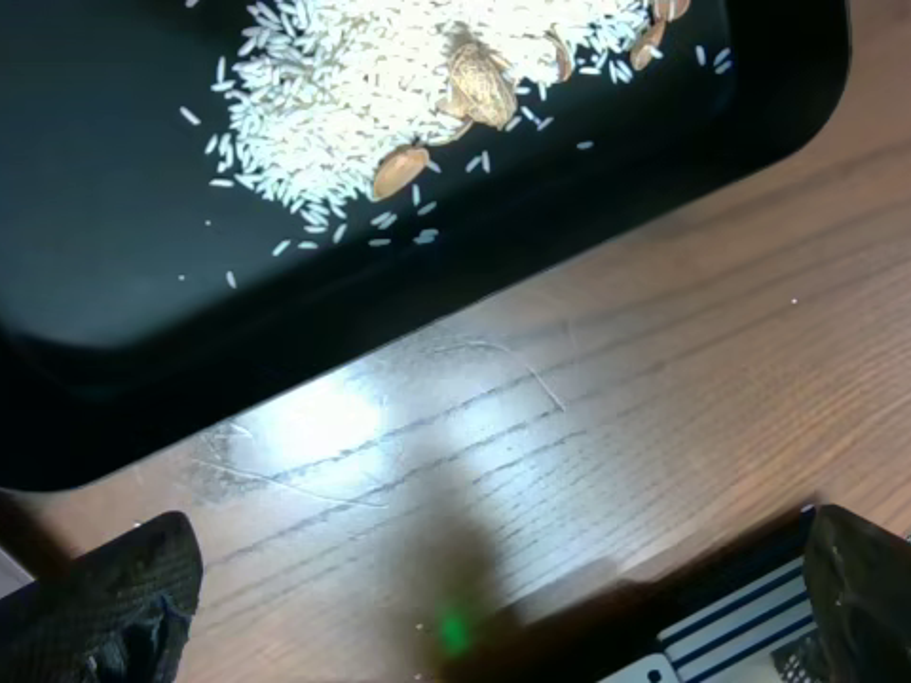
fingertip distance (the black tray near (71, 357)) (m): 0.17
